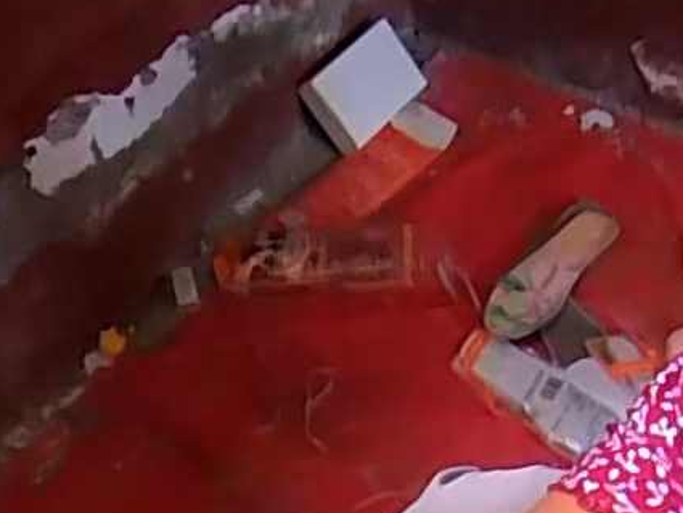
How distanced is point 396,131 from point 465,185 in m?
0.121

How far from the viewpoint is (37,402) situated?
103.2cm

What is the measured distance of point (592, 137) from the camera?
123.9 centimetres

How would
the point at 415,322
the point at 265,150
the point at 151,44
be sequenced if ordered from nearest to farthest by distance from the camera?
the point at 151,44
the point at 415,322
the point at 265,150

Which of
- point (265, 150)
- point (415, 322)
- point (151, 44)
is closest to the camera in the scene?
point (151, 44)

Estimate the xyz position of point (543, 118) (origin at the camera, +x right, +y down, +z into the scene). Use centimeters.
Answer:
(26.3, -18.0, 127.2)

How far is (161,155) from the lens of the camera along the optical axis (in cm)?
103.9

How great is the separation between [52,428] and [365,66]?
56.0cm

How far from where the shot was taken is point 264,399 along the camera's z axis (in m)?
1.000

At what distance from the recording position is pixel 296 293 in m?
1.089

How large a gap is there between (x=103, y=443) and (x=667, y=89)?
777 mm

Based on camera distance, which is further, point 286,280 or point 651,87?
point 651,87

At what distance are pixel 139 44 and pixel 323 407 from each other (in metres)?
0.403

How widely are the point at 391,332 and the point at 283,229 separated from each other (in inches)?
7.08

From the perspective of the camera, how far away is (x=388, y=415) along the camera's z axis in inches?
38.62

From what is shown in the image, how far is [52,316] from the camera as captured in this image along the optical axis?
1.003 meters

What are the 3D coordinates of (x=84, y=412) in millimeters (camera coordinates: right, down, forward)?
(-271, 164, 1026)

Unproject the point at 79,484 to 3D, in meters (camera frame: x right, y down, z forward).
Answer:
(-0.259, 0.225, 0.959)

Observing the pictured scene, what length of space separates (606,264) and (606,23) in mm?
289

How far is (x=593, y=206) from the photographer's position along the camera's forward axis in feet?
3.761

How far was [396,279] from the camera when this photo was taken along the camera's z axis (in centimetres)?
110.5

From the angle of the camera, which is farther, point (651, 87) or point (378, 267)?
point (651, 87)
